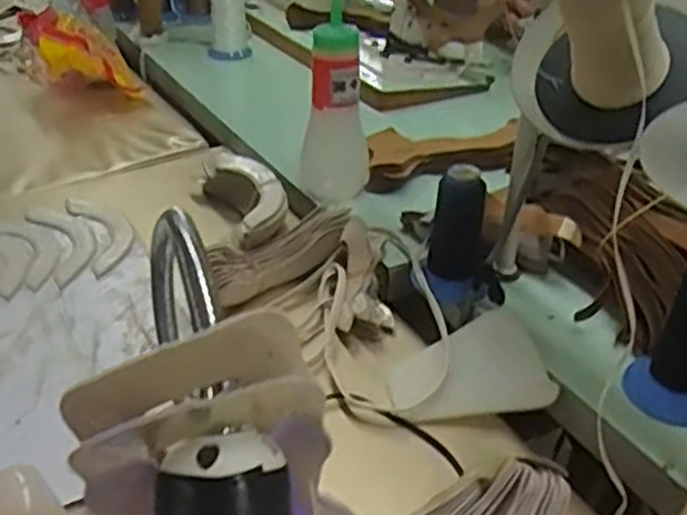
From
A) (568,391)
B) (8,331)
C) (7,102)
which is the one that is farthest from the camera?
(7,102)

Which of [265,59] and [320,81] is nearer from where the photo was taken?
[320,81]

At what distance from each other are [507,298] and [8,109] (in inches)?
30.09

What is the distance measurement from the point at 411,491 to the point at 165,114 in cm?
69.8

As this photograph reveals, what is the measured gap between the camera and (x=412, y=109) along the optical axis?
1.072 metres

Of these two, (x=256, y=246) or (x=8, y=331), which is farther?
(x=256, y=246)

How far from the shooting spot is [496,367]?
1.967 ft

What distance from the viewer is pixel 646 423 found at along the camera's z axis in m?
0.538

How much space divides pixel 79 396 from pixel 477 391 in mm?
434

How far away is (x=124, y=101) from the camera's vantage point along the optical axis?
1.117 m

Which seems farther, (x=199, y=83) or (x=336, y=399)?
(x=199, y=83)

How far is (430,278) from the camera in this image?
0.676 meters

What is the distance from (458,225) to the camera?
654 millimetres

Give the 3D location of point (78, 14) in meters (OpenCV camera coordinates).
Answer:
(-0.371, -0.339, 1.061)

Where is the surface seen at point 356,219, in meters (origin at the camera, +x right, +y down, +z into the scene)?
(0.012, -0.036, 0.715)

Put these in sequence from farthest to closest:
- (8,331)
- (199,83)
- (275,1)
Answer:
1. (275,1)
2. (199,83)
3. (8,331)

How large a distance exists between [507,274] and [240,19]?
0.726 metres

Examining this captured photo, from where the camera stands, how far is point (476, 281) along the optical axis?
65.7cm

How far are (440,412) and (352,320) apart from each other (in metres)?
0.121

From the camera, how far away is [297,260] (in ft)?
2.397

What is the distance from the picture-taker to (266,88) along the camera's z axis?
4.176 ft

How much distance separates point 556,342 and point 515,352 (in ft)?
0.118

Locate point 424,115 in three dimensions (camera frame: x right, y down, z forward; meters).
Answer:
(0.114, -0.200, 1.080)
